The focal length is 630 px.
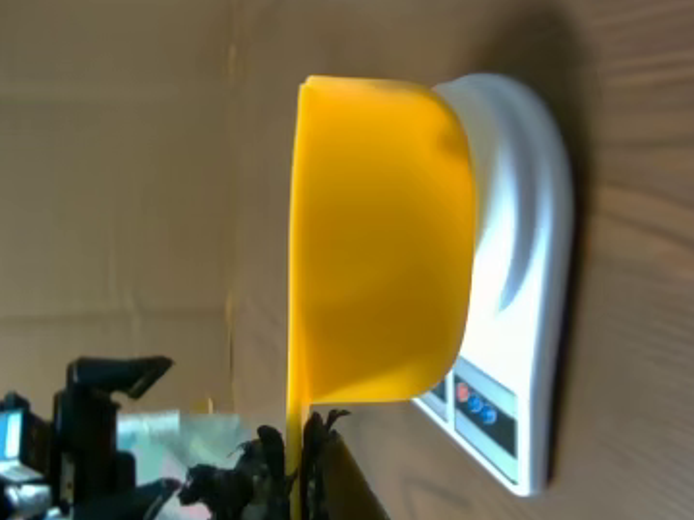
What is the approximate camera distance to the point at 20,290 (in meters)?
1.019

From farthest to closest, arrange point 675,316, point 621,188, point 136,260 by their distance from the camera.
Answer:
point 136,260, point 621,188, point 675,316

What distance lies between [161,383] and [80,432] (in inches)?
26.94

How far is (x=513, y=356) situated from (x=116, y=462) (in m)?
0.330

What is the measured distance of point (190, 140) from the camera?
1063 mm

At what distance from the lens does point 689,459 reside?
0.875 feet

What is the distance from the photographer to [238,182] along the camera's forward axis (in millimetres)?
1061

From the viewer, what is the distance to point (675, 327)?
270mm

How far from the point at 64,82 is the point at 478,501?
90.5 cm

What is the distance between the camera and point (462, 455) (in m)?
0.424

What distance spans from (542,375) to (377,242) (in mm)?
247

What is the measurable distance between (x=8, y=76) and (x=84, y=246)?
30.0 centimetres

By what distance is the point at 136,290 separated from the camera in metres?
1.086

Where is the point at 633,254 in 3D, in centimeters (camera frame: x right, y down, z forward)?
(12.4, -0.2, 29.0)

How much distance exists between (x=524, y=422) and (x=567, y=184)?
0.121 meters

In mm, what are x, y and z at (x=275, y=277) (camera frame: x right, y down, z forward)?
(-101, 24, 858)

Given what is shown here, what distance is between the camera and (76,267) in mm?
1042

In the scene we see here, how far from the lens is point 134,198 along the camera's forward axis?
1.050 m

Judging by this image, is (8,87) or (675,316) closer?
(675,316)

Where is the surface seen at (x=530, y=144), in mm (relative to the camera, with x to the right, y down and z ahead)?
(86, -55, 311)

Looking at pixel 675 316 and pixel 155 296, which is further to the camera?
pixel 155 296

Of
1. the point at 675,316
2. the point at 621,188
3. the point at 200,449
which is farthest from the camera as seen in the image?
the point at 200,449

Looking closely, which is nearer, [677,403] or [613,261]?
[677,403]
